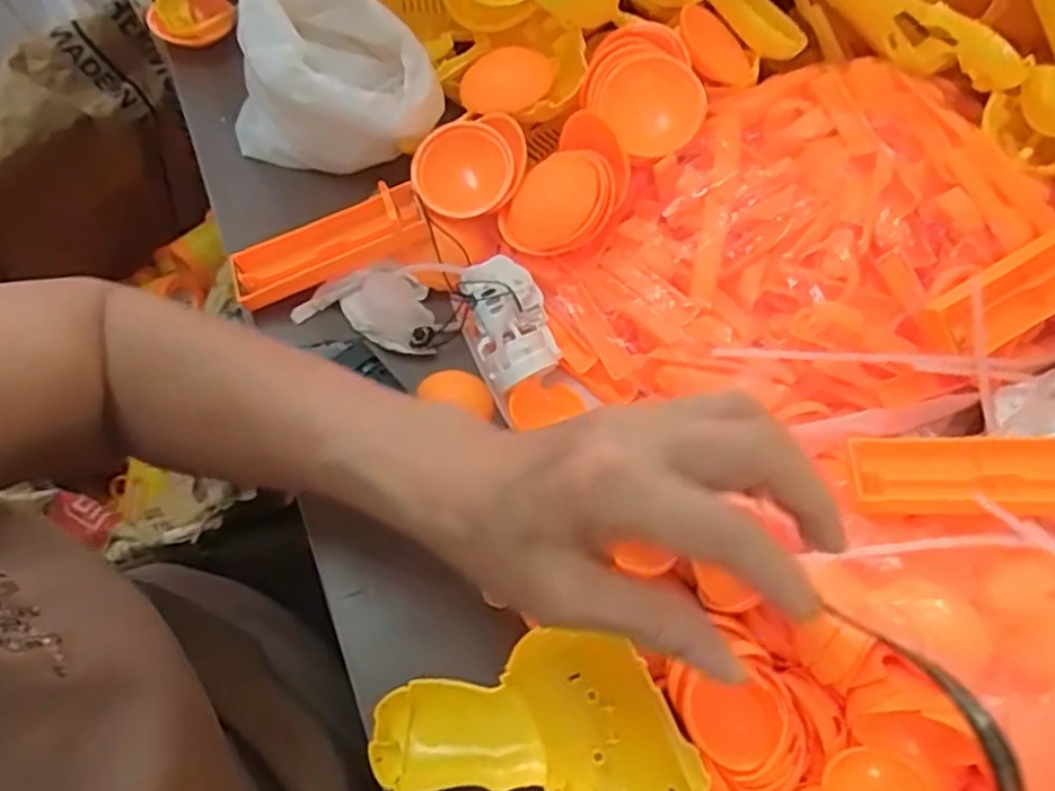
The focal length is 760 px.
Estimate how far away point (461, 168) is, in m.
0.42
